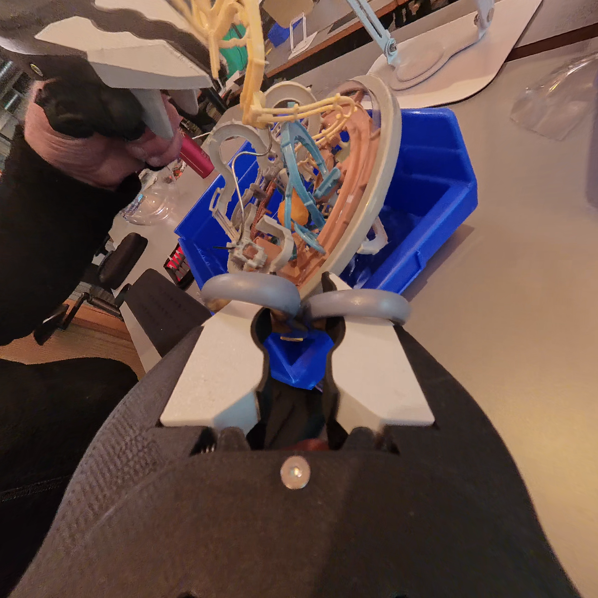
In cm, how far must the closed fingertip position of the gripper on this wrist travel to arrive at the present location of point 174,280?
45.3

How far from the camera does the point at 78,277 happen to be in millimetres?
312

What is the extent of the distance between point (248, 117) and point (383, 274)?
0.449ft

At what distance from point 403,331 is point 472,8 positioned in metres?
0.536

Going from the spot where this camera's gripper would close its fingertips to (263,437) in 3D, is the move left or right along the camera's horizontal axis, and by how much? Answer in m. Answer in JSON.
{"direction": "left", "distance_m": 0.033}

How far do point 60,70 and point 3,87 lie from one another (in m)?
7.497

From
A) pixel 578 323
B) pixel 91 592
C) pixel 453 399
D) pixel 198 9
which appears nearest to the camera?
pixel 91 592

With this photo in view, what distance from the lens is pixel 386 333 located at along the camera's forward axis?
90mm

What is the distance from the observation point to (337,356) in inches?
3.15

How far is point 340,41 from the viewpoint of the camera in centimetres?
160.2

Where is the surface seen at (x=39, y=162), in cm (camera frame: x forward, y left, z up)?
(21.7, 22.5, 11.8)

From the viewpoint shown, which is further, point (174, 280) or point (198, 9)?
point (174, 280)

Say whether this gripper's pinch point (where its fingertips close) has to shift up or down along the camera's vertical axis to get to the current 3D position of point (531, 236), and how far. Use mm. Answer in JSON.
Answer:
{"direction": "up", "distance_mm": 33}

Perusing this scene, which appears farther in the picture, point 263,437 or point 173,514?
point 263,437

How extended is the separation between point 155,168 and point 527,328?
345mm

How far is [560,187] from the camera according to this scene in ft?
0.641

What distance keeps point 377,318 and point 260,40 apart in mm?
148

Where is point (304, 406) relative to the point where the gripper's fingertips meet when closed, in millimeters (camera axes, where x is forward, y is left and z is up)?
(70, -4, -111)

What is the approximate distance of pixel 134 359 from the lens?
36.26 inches

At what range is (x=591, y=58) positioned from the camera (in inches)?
8.84

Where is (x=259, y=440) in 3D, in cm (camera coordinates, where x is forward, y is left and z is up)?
(22.6, 3.5, -12.7)

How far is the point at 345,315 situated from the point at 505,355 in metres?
0.146

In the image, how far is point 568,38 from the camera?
0.246 meters

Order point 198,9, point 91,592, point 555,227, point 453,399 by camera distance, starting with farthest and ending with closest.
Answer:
point 555,227, point 198,9, point 453,399, point 91,592

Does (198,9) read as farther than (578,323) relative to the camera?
No

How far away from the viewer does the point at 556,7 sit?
0.886 ft

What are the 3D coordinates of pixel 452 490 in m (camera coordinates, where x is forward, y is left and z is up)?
(0.047, -0.029, -0.036)
